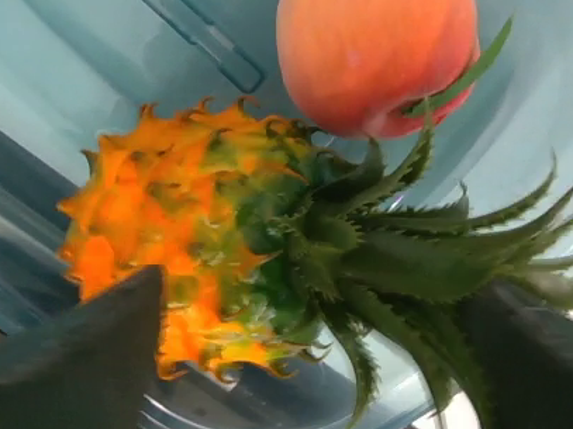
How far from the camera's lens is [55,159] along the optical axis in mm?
270

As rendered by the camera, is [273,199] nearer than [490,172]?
Yes

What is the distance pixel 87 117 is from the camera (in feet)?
0.852

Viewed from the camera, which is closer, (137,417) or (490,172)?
(137,417)

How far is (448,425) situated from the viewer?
0.295 metres

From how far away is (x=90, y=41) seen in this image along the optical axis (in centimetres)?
24.6

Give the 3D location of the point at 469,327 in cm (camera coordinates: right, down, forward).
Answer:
(4.6, 2.8, 13.5)

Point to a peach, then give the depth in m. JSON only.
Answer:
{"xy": [378, 27], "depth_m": 0.170}

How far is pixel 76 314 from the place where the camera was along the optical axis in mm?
108

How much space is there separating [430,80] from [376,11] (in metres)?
0.028

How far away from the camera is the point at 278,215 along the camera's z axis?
0.162 metres

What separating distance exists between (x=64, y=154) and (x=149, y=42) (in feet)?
0.234

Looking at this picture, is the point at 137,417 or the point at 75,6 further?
the point at 75,6

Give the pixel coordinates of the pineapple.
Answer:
(186, 252)

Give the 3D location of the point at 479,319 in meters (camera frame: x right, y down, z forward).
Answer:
(0.045, 0.025, 0.126)

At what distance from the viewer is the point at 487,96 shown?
228 millimetres

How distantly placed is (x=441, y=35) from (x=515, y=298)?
0.096m

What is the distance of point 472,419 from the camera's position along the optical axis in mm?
289

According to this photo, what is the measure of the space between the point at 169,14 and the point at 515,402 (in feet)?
0.667
